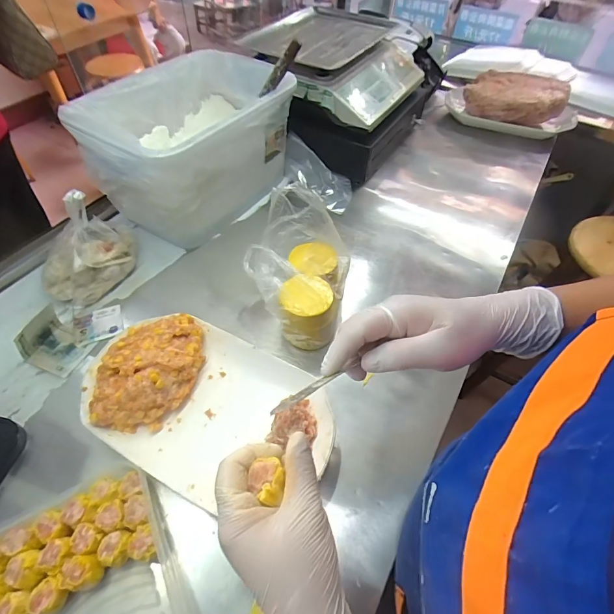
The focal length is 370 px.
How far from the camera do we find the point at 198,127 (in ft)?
2.455

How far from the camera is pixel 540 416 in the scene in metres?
0.198

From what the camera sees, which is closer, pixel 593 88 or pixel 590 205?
pixel 593 88

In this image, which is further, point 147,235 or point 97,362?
point 147,235

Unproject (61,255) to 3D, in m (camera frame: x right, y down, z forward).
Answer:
(-0.396, -0.083, 0.592)

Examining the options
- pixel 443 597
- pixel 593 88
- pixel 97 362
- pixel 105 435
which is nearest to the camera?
pixel 443 597

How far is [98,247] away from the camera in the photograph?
1.901ft

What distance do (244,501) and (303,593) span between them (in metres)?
0.059

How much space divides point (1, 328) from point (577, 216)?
6.149 feet

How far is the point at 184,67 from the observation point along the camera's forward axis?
2.305ft

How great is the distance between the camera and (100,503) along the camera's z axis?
0.390 metres

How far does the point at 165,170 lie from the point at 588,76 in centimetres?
146.2

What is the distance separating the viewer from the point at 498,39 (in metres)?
1.396

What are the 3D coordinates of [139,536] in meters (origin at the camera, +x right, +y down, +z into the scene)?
(-0.168, 0.230, 0.367)

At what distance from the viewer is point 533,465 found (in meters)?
0.171

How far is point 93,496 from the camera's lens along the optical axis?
1.288 ft

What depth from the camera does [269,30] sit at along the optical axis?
2.653 ft

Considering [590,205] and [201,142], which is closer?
[201,142]

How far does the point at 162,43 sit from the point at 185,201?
2.350m

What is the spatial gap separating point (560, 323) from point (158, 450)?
437mm

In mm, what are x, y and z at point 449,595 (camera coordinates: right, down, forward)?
(73, 147, 187)

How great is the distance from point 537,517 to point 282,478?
14.9 centimetres

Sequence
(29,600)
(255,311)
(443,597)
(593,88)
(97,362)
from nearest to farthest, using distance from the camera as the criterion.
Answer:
(443,597), (29,600), (97,362), (255,311), (593,88)
